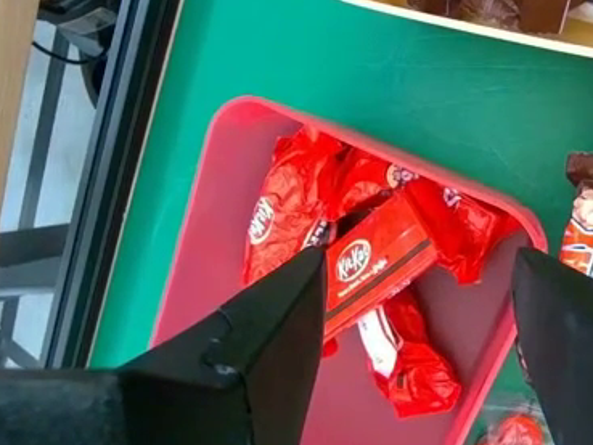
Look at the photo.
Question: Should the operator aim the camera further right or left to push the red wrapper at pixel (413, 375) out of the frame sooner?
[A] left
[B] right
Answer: A

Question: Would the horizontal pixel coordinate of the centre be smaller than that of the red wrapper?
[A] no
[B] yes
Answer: B

